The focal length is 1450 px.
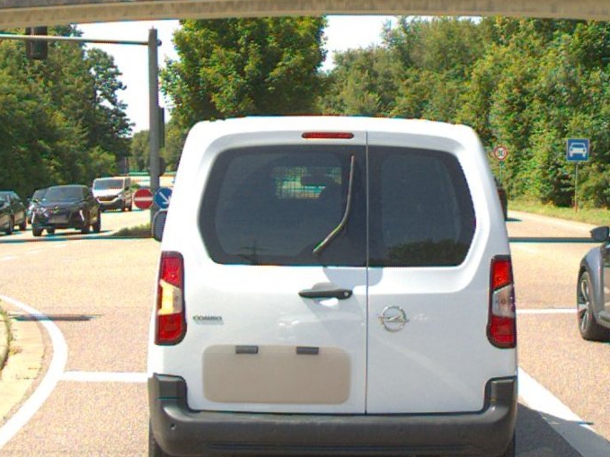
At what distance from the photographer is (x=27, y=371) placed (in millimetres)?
11880

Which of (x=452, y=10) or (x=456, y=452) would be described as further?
(x=452, y=10)

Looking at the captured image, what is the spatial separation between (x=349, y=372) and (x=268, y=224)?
0.91 metres

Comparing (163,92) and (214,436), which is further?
(163,92)

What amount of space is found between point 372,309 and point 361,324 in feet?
0.27

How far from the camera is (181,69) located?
159 feet

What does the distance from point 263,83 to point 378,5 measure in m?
11.4

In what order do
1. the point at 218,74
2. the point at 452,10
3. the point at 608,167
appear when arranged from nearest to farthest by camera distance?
the point at 452,10
the point at 218,74
the point at 608,167

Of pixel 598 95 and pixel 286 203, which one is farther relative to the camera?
pixel 598 95

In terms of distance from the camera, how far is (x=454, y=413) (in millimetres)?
6595

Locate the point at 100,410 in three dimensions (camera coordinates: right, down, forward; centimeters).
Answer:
(-137, 116, 977)

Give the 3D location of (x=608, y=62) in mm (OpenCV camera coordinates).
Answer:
(12359, -6448, 58577)

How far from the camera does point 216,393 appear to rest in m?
6.63

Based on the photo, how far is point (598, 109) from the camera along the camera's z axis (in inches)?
2260

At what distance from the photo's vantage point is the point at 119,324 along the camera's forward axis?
51.4ft

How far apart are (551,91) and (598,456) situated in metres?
55.2

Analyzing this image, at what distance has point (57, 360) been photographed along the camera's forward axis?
1236 cm

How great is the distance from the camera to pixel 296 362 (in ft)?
21.6

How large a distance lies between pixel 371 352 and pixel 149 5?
3347 centimetres

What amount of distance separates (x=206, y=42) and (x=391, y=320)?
4405 cm

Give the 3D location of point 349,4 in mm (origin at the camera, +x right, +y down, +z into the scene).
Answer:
(1182, -5566, 37587)

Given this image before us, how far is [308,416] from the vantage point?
6592 mm

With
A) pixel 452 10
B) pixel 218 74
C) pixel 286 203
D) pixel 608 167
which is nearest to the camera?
pixel 286 203
